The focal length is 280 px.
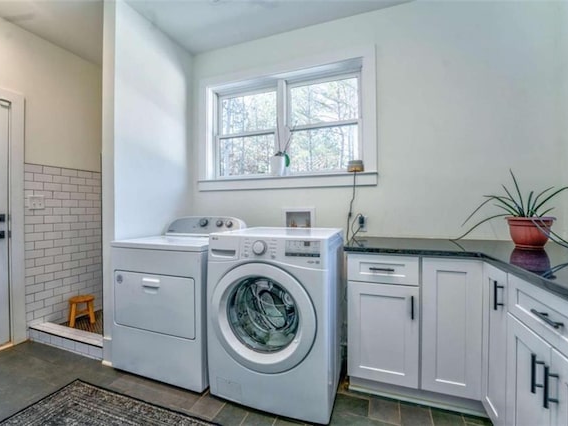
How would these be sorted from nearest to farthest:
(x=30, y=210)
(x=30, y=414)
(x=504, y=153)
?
(x=30, y=414), (x=504, y=153), (x=30, y=210)

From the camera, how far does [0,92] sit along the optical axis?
6.86 feet

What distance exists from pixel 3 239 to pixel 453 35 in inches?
148

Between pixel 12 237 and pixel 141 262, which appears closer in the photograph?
pixel 141 262

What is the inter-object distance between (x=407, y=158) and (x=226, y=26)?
6.04 feet

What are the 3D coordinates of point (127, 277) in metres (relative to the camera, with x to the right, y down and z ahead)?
(-1.04, 0.43, 1.79)

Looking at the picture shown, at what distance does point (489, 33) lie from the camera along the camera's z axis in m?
1.96

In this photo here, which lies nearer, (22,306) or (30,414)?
(30,414)

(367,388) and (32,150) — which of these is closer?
(367,388)

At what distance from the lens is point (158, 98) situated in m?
2.33

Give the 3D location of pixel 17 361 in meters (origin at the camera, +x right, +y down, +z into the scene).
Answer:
(-1.93, 1.07, 1.92)

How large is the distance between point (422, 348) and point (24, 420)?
2143 millimetres

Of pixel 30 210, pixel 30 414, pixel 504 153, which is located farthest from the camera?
pixel 30 210

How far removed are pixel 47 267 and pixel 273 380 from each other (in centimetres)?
234

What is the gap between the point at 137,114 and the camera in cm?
212

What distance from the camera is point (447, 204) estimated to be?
2022mm

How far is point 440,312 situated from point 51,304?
10.2 ft

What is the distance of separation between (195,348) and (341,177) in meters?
1.59

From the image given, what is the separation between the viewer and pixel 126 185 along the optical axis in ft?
6.62

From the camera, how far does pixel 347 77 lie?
2372 millimetres

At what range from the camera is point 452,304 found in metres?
1.51

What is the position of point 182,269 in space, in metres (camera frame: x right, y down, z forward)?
(-0.62, 0.34, 1.65)

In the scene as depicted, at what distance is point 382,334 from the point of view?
1.60 metres
